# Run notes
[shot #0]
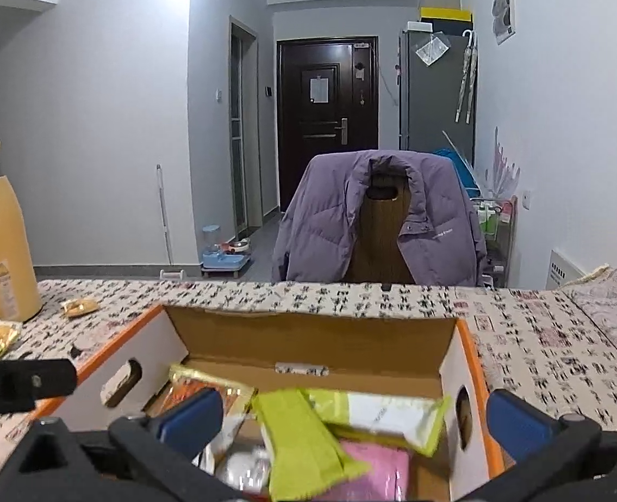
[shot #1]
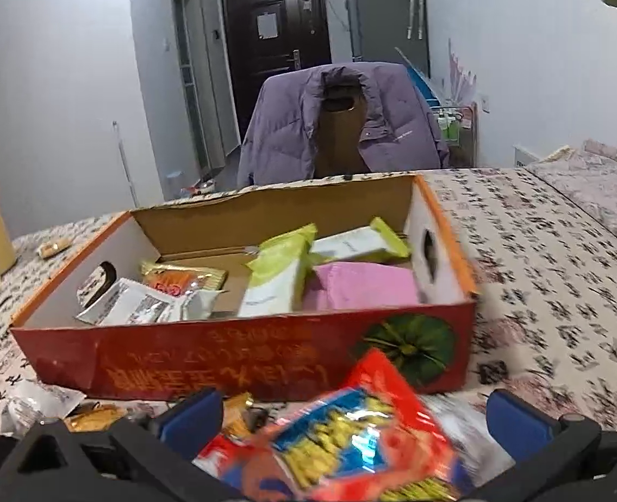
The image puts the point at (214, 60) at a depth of 4.03 metres.
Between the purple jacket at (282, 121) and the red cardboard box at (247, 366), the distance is 1.03 metres.
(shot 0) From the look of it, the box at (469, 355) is 0.31 metres from the camera.
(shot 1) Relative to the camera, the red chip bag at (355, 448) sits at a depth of 0.15 metres.
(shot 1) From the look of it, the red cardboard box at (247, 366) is 0.23 metres from the camera.
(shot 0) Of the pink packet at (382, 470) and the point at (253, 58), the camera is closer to the pink packet at (382, 470).
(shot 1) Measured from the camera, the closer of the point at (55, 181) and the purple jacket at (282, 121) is the purple jacket at (282, 121).
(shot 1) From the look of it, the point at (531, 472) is 0.06 metres from the camera.
